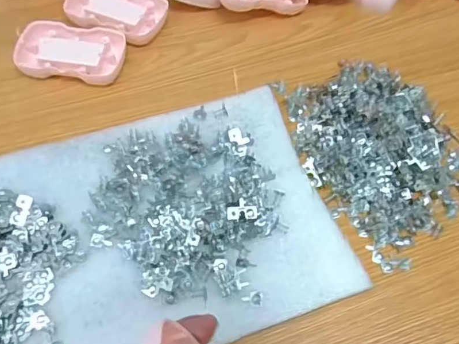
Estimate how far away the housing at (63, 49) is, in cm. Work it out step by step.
Edge pixels: (15, 45), (125, 59)
Physical size ≈ 9.5 cm
Size in the image = √((125 − 15)² + (59 − 45)²) = 111 px
Focal length ≈ 440 px
Depth = focal length × physical size ÷ size in the image = 440 × 9.5 ÷ 111 = 37.7 cm
